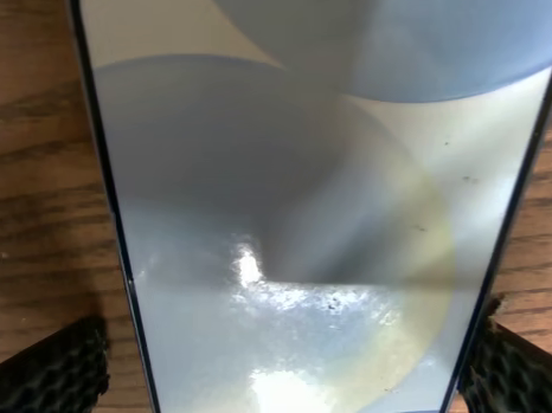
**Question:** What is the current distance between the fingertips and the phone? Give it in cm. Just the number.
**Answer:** 5.7

